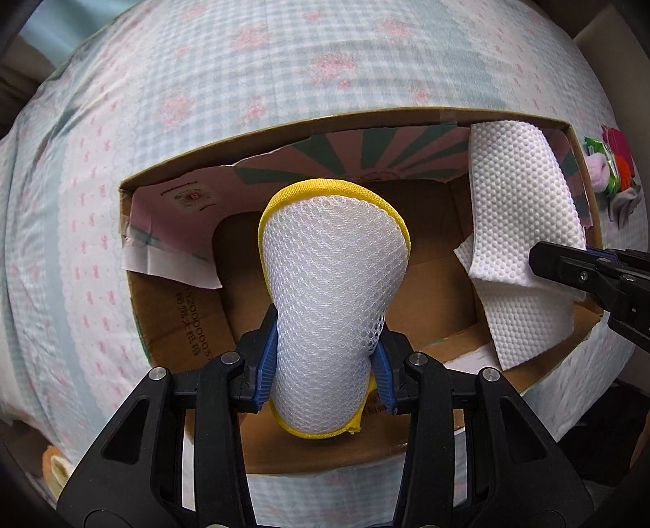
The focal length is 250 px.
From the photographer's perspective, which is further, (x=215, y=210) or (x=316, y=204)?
(x=215, y=210)

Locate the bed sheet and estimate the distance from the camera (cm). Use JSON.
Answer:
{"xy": [163, 102], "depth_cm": 19.9}

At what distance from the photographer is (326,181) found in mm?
79

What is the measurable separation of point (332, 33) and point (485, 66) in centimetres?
19.7

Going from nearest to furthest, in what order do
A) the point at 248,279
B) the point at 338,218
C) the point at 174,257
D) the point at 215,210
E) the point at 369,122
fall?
the point at 338,218 < the point at 369,122 < the point at 174,257 < the point at 215,210 < the point at 248,279

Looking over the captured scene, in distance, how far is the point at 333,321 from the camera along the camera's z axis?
0.080m

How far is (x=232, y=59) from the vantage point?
0.201m

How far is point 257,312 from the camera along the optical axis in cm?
18.7

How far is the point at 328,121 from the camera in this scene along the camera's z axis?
103mm

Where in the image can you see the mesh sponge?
[335,293]

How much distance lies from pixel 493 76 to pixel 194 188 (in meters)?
0.349

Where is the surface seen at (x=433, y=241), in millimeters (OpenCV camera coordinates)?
(89, -6, 194)

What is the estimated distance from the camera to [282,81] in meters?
0.201

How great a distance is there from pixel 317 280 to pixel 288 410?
0.186 feet

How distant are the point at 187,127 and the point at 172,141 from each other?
2.1 centimetres

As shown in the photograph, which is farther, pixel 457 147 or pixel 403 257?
pixel 457 147

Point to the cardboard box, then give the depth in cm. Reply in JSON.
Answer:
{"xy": [443, 284], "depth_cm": 19.4}

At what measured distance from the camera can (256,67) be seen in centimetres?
20.1

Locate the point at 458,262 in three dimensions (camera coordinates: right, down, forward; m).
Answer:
(0.115, 0.012, 0.195)

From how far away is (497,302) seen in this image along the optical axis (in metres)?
0.126

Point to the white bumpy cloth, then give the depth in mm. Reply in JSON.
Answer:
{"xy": [524, 215], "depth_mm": 105}
